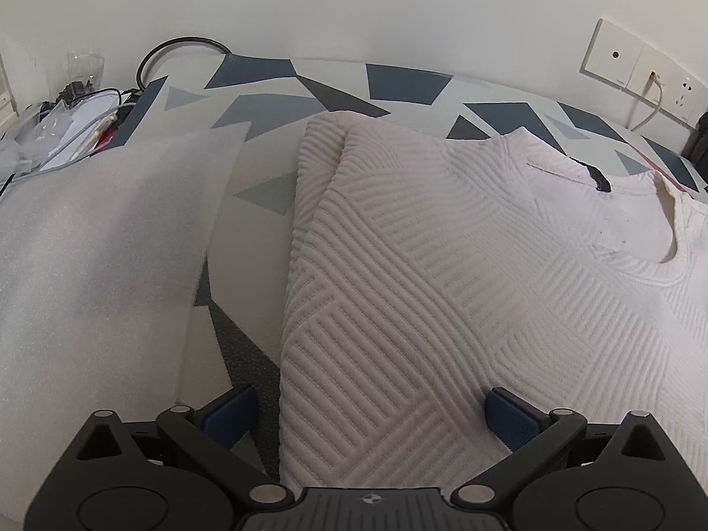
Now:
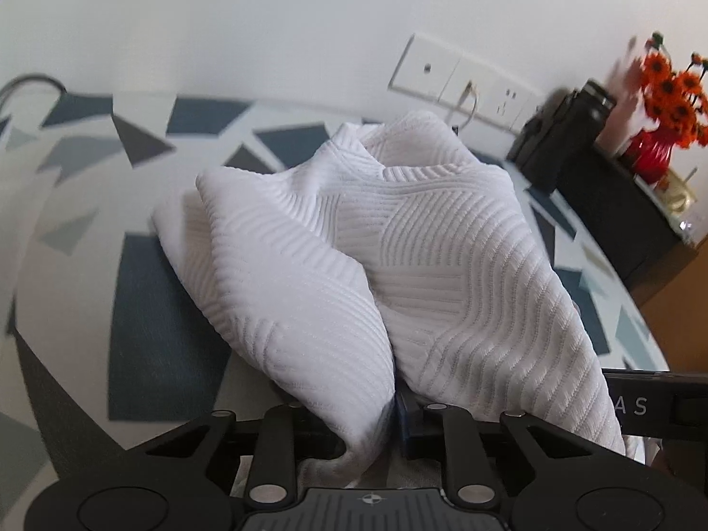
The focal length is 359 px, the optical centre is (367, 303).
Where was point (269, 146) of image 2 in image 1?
[484, 119]
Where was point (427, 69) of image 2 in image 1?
[615, 55]
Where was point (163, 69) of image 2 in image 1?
[347, 35]
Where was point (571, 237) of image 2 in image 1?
out of view
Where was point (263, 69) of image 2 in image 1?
[457, 42]
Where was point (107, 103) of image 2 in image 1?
[286, 66]
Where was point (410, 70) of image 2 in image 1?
[599, 55]
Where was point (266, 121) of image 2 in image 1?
[473, 96]
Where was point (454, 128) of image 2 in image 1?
[640, 119]
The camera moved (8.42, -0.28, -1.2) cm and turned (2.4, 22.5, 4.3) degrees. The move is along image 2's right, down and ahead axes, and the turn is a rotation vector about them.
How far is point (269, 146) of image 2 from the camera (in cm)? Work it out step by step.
Same point in image 1: (484, 119)
Lens distortion: too large to triangulate
Depth ≈ 35.3 cm
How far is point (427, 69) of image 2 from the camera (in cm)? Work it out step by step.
Same point in image 1: (615, 55)
Lens distortion: too large to triangulate
Depth ≈ 45.0 cm
